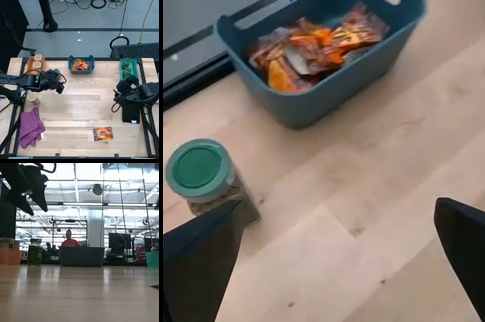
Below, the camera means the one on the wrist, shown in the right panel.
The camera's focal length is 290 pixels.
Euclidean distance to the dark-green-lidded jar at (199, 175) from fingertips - 12.2 centimeters
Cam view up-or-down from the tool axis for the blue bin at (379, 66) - up
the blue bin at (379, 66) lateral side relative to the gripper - right
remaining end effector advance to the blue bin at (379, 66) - 24.9 centimeters
